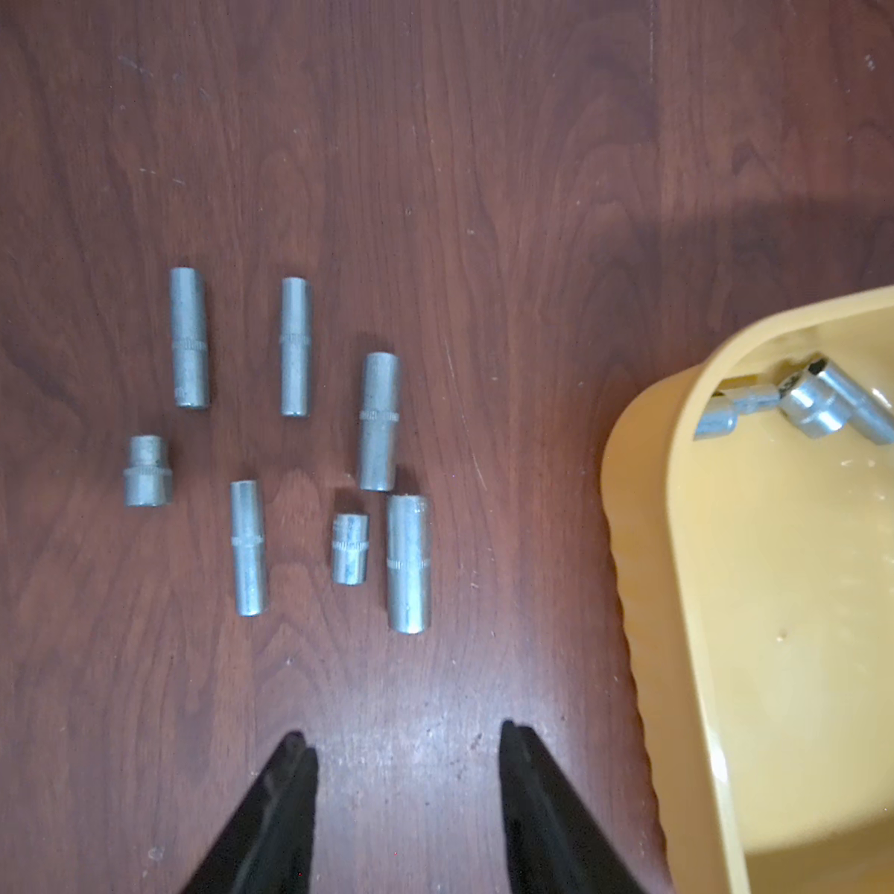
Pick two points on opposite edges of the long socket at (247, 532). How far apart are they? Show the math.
Real span ≈ 4.7 cm
Opposite edges: (244, 480), (252, 615)
Apparent span = √((252 - 244)² + (615 - 480)²) = 135 px
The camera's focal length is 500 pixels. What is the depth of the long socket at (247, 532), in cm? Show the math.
Distance from the camera = focal length · real span / apparent span = 500 · 4.7 / 135 = 17.4 cm
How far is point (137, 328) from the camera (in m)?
0.19
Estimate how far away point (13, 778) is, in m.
0.18
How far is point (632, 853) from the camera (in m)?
0.21
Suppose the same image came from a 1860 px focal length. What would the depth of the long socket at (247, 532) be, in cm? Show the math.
Distance from the camera = focal length · real span / apparent span = 1860 · 4.7 / 135 = 64.8 cm
